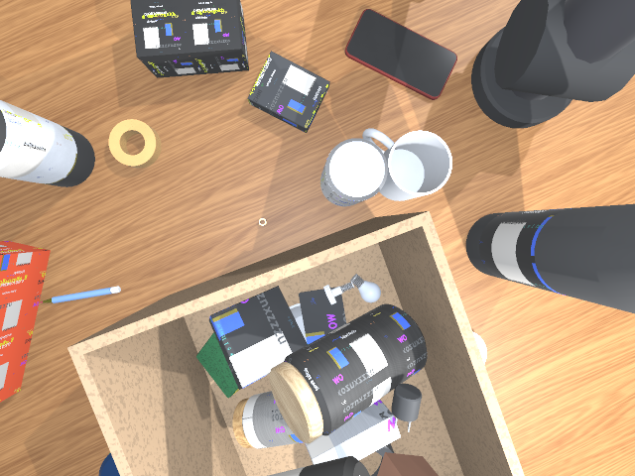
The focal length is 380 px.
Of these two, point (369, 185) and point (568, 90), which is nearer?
point (369, 185)

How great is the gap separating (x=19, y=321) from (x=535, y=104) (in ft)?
2.331

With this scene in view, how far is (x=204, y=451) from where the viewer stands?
1.399 ft

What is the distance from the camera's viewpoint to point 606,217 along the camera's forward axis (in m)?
0.300

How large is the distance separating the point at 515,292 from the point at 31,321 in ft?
2.149

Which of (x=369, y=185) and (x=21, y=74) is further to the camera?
(x=21, y=74)

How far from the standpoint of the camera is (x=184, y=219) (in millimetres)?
508

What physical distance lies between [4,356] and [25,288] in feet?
0.279

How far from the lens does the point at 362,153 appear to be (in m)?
0.392

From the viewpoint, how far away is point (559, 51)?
38.2cm

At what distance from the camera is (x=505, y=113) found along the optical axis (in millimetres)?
487

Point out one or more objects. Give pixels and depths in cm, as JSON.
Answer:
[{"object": "pen", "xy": [82, 295], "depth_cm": 49.7}, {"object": "mug", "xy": [413, 164], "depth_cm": 51.4}, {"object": "can", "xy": [353, 173], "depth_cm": 39.3}, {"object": "box", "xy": [190, 37], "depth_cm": 43.8}]

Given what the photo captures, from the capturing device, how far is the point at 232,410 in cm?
51.6

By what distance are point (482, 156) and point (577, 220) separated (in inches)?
8.52

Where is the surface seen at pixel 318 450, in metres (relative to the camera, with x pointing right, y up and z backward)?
(0.001, -0.202, -0.358)

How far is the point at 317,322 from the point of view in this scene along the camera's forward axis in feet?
1.566

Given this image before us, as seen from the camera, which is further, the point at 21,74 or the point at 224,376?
the point at 21,74

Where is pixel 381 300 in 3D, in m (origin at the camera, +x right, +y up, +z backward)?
(0.088, -0.087, -0.519)
